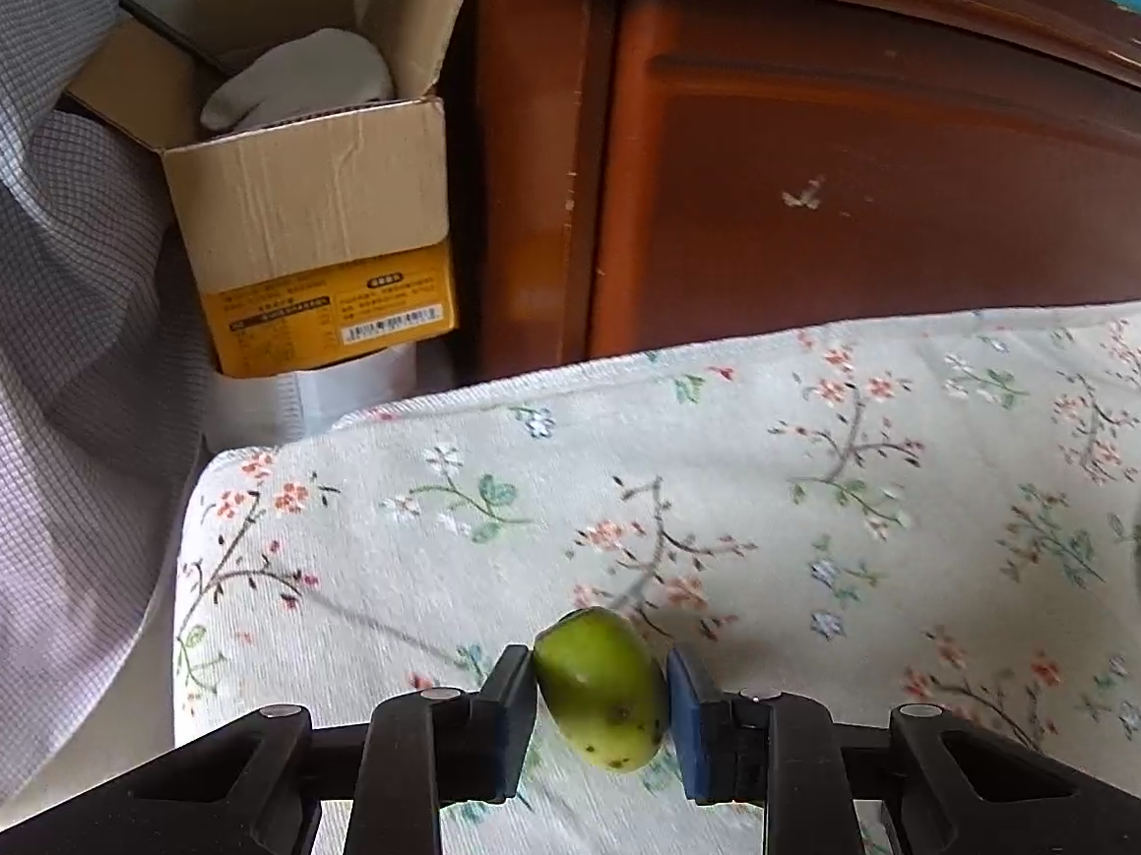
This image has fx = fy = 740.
Input: Edge to edge, how wide is the green fruit at [602, 683] (mm)? Tell me briefly.
Output: Looks like 24mm.
Input: Figure out whether the floral cloth at [870, 519] or the green fruit at [602, 683] is nearer the camera. Tell me briefly.
Output: The green fruit is closest.
Input: Could you tell me how far apart the floral cloth at [870, 519] and the cardboard box at [312, 225] really are (mm)? Tell me briefly.
Output: It comes to 254mm.
